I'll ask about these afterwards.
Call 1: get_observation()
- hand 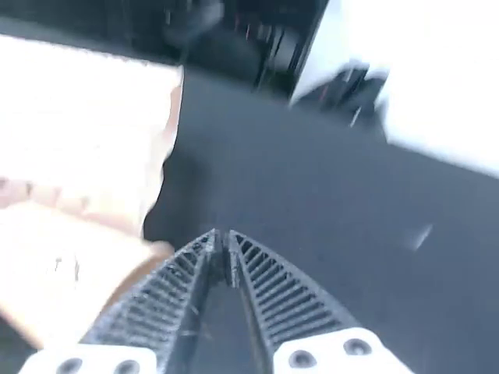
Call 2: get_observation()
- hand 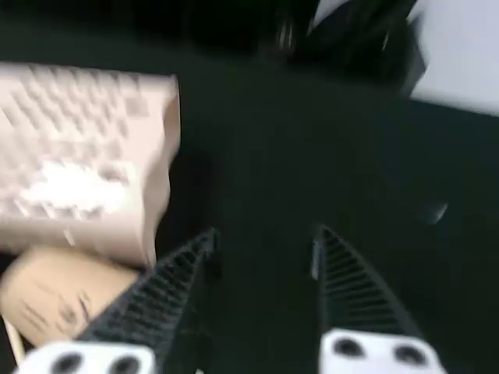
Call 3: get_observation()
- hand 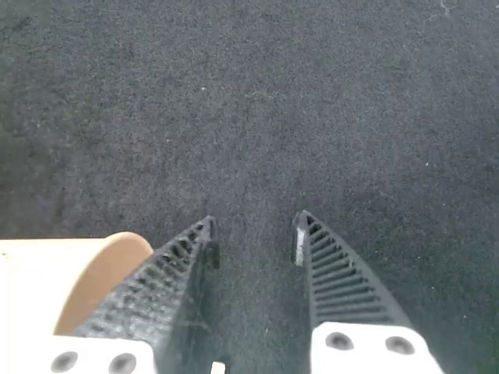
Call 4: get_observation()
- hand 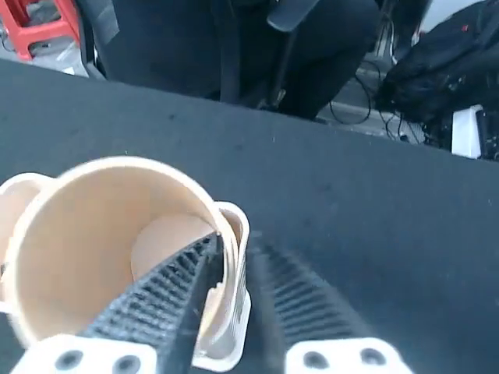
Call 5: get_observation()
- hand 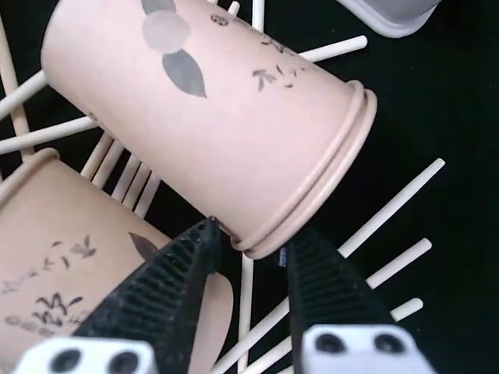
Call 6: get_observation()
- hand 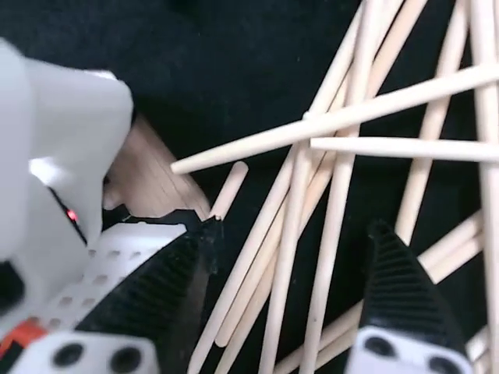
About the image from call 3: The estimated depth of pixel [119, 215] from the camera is 17.7 centimeters.
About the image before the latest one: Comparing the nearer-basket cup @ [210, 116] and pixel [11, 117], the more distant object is pixel [11, 117].
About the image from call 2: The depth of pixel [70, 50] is 36.2 centimeters.
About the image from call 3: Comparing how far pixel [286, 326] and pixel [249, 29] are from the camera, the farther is pixel [249, 29].
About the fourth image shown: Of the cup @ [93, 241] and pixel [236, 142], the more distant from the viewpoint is pixel [236, 142].
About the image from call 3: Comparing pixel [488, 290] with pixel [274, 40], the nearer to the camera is pixel [488, 290].
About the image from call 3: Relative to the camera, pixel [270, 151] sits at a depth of 18.0 centimeters.
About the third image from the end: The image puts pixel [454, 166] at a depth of 37.8 centimeters.
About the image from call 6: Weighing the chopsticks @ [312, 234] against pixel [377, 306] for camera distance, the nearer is pixel [377, 306].
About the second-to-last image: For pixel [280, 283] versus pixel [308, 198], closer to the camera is pixel [308, 198].
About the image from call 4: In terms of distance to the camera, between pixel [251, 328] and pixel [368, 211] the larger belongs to pixel [368, 211].
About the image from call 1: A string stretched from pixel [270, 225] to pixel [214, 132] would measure 11.8 centimeters.
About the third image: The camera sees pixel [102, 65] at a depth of 20.0 centimeters.
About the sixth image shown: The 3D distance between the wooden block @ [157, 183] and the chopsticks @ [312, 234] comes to 6.3 centimeters.
